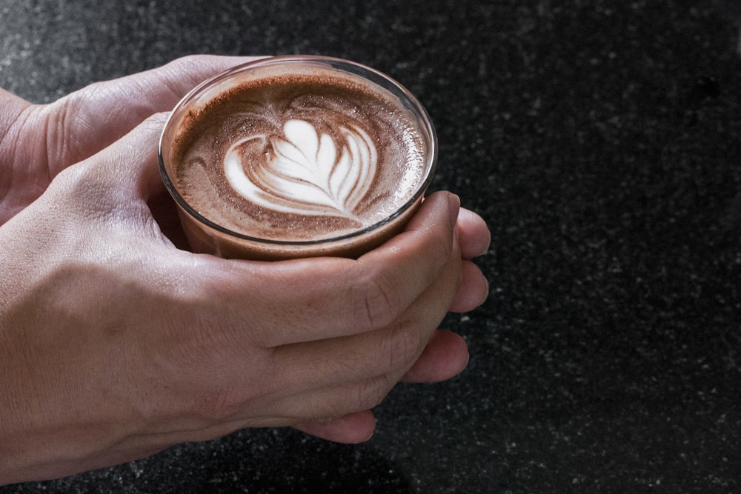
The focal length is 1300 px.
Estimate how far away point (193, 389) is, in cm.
38.3
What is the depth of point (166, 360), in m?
0.376
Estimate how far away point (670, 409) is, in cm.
43.4
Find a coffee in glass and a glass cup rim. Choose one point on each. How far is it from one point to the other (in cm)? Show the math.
Coffee in glass: pixel (296, 160), depth ≈ 41.3 cm
Glass cup rim: pixel (337, 66), depth ≈ 44.0 cm
Offset in the image plane ≈ 3.6 cm
Depth offset = 44.0 - 41.3 = 2.7 cm
Distance = √(offset in the image plane² + depth offset²) = √(3.6² + 2.7²) = 4.5 cm
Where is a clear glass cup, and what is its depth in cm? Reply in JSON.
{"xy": [291, 249], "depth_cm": 37.4}
